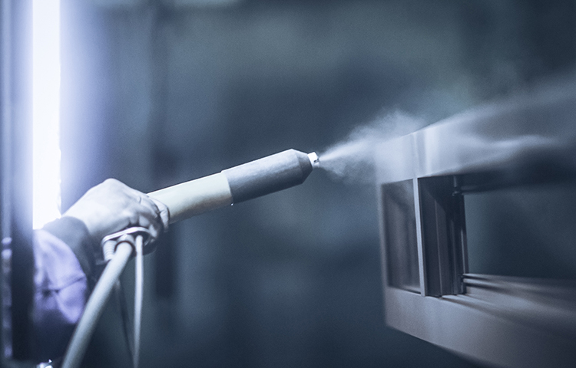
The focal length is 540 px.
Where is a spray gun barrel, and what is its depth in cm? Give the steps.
Position in the image: (237, 183)
Opposite edges: (163, 203), (317, 160)
Size in pixels = sqrt((317 - 163)^2 + (203 - 160)^2) = 160 px
True size: about 20.0 cm
Distance from the camera = focal length * true size / size in pixels = 540 * 20.0 / 160 = 67.5 cm
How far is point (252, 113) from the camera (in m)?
0.760
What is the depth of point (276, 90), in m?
0.766
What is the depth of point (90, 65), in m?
0.734
